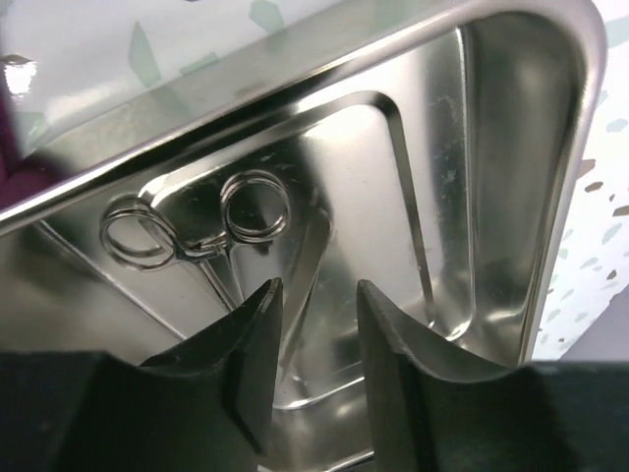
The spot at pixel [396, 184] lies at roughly 148 mm from the camera.
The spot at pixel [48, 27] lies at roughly 87 mm from the camera.
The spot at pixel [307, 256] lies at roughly 162 mm from the camera.
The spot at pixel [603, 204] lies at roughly 202 mm from the camera.
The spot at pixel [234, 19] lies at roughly 96 mm from the camera.
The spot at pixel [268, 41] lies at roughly 101 mm from the camera.
